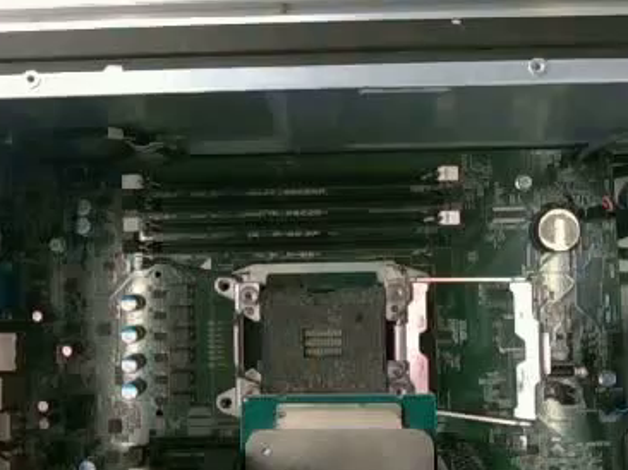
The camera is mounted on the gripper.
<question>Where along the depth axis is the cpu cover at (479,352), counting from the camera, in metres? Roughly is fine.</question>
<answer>Close to 0.33 m.</answer>
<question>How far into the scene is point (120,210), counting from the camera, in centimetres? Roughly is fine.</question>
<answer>The camera is 33 cm from point (120,210).</answer>
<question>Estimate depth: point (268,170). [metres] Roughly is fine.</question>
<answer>It's roughly 0.33 m from the lens.</answer>
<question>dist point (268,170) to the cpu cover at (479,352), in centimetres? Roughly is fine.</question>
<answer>roughly 13 cm</answer>
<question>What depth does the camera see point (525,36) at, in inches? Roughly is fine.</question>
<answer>The camera is 7 in from point (525,36).</answer>
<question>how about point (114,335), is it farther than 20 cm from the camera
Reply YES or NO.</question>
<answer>YES</answer>
